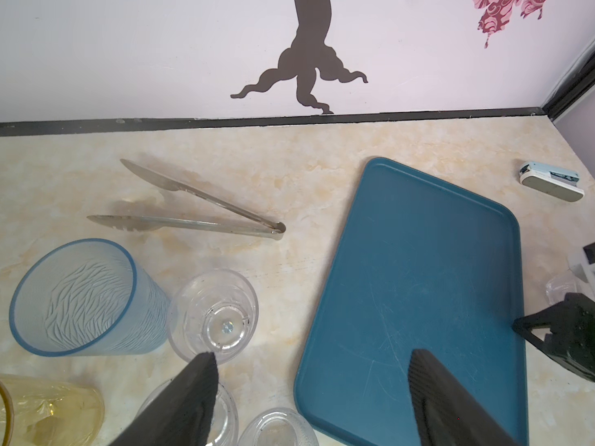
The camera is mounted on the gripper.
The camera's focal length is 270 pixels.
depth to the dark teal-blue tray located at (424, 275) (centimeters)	39
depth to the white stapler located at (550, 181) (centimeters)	47
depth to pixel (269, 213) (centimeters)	41
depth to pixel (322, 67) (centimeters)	46
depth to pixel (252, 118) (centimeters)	51
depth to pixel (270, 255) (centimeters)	38
